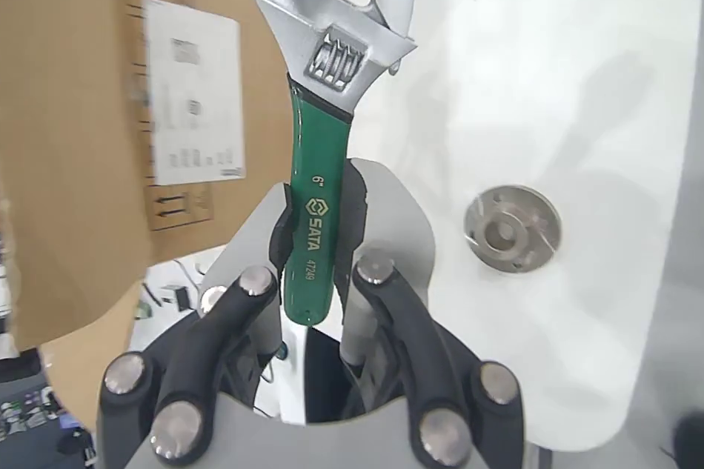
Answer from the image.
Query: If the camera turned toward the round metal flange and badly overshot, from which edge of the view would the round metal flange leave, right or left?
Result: left
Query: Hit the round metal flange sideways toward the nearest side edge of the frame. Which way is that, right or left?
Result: right
